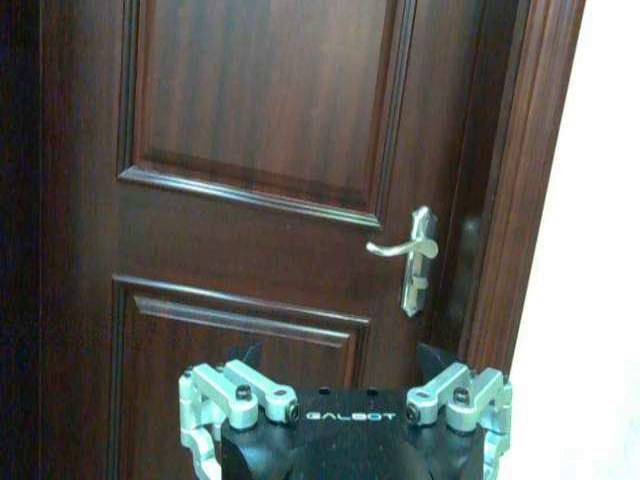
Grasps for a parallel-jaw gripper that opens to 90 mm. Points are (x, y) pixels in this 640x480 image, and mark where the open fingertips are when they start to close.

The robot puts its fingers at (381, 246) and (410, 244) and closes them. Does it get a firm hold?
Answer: No

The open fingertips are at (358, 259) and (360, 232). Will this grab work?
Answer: No

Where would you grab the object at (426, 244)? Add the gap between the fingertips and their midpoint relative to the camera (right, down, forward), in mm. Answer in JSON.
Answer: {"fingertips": [[396, 259], [397, 232]], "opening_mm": 33, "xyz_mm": [117, 2, 522]}

